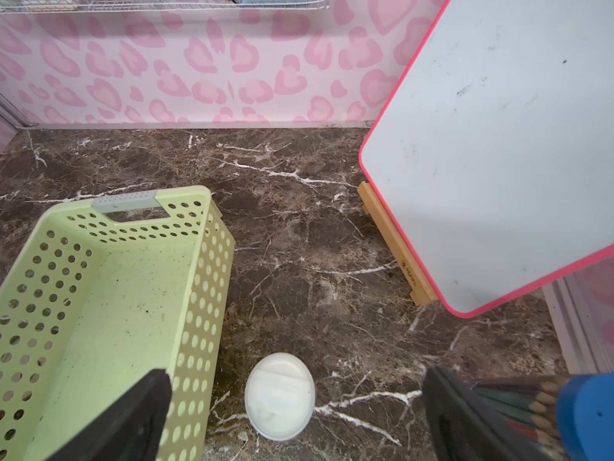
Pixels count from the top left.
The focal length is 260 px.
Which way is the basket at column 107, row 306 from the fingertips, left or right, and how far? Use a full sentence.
The side-to-side move that centers the gripper on the basket at column 107, row 306 is 22.4 centimetres left.
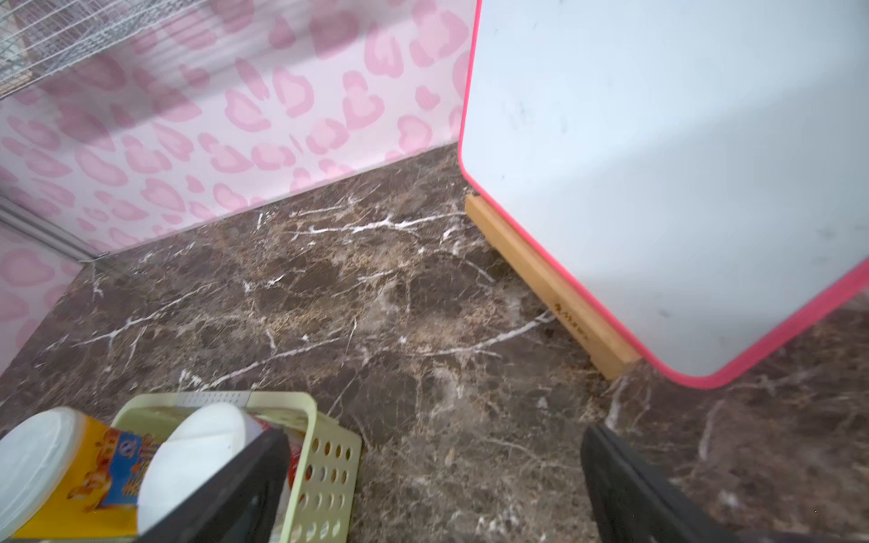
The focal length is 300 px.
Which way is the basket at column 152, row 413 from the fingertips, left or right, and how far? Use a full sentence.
The side-to-side move that centers the gripper on the basket at column 152, row 413 is 25.0 centimetres left.
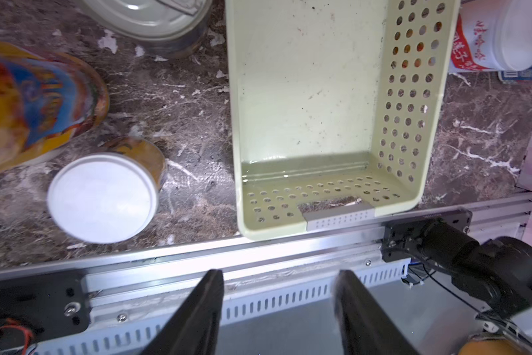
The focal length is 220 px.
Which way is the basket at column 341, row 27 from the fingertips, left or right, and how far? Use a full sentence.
The side-to-side move that centers the gripper on the basket at column 341, row 27 is 6.9 centimetres right.
